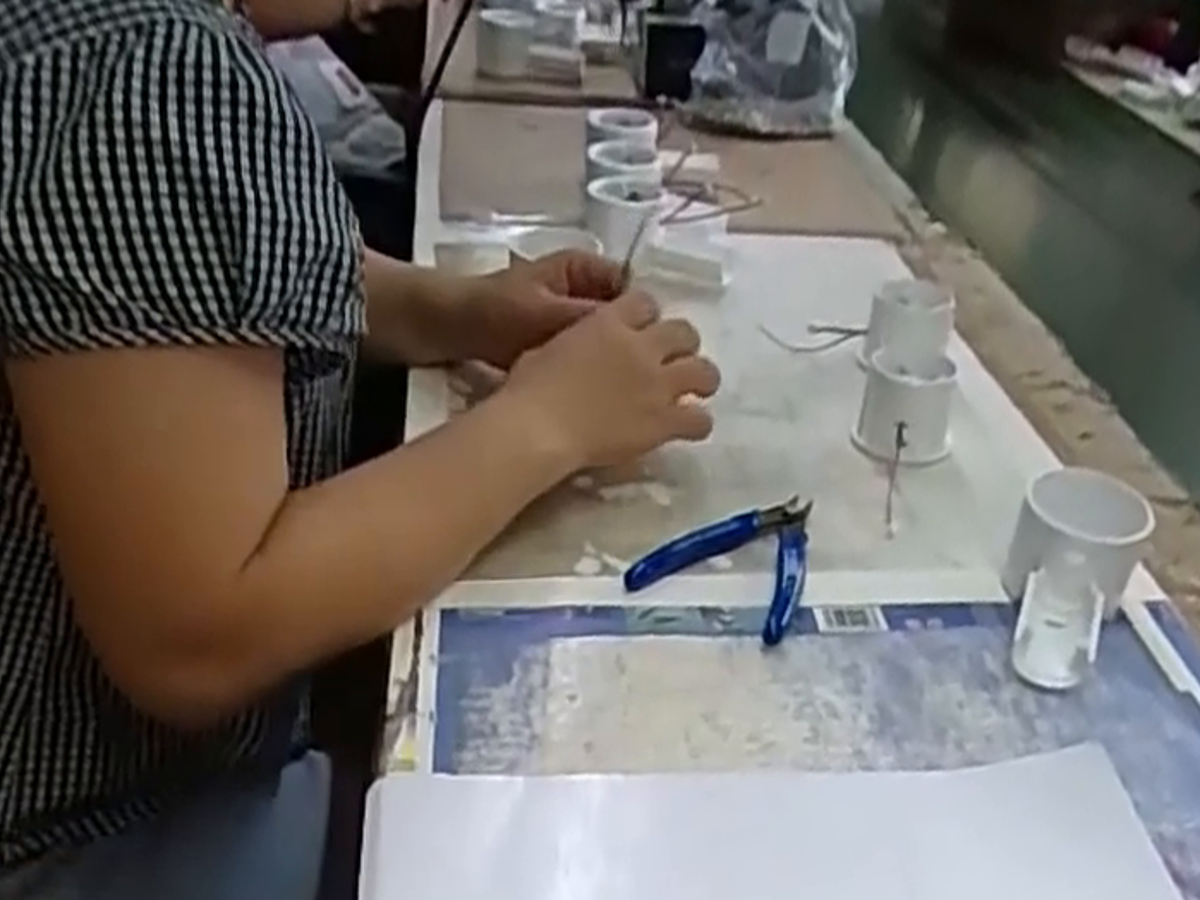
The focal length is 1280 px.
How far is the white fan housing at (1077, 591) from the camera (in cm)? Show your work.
Opposite edges: (1110, 475), (1020, 678)
True span across the view ≈ 10.3 cm
Span in pixels = sqrt((1110 - 1020)^2 + (678 - 475)^2) = 222 px
Depth = focal length * true span / span in pixels = 1280 * 10.3 / 222 = 59.4 cm
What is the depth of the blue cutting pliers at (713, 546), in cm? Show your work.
Opposite edges: (623, 573), (806, 573)
True span across the view ≈ 9.0 cm
Span in pixels = 806 - 623 = 183 px
Depth = focal length * true span / span in pixels = 1280 * 9.0 / 183 = 63.0 cm
